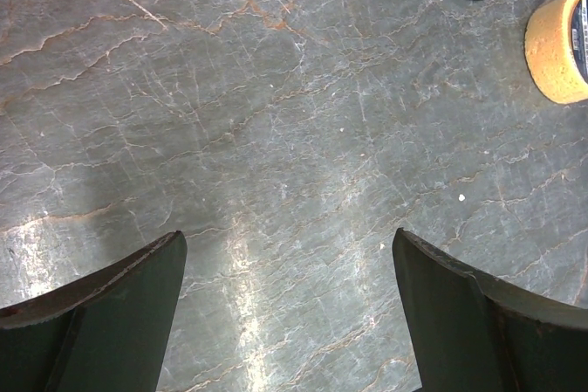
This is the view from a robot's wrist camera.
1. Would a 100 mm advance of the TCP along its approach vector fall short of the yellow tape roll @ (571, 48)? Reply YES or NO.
YES
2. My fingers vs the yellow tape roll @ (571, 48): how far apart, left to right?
Something like 265 mm to the right.
